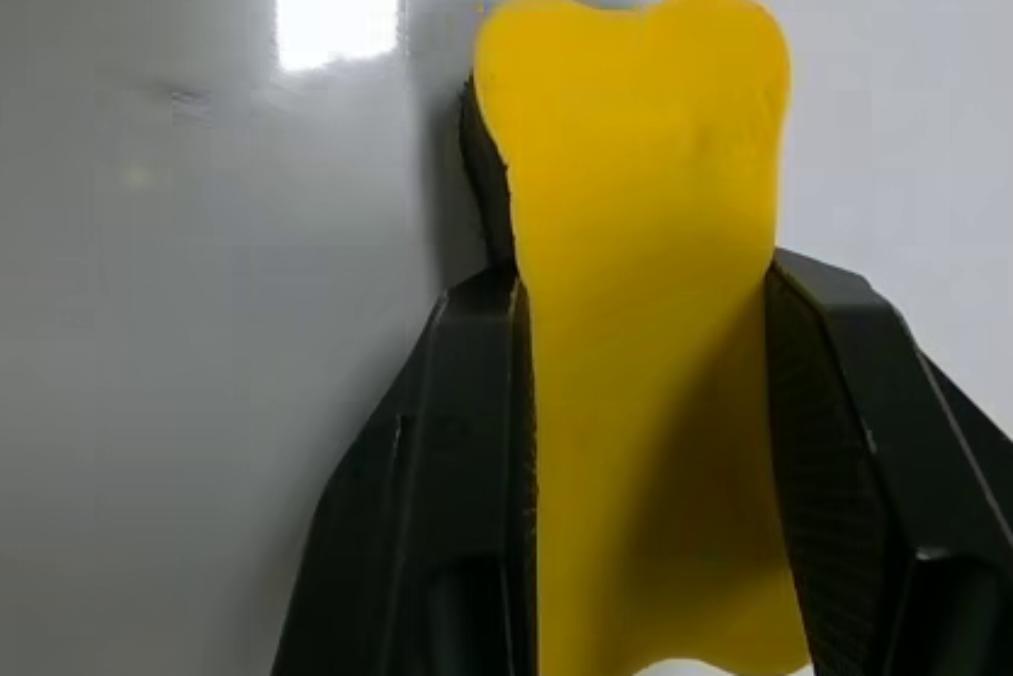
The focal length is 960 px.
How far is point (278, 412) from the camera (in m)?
0.104
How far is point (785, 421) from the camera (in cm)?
8.5
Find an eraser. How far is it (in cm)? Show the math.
Location: (635, 207)
Edges: (629, 7), (648, 664)
Span in the image = √((648 − 629)² + (664 − 7)²) = 657 px
Real span ≈ 6.3 cm
Distance from the camera = focal length × real span ÷ span in the image = 960 × 6.3 ÷ 657 = 9.2 cm
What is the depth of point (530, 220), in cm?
9.1
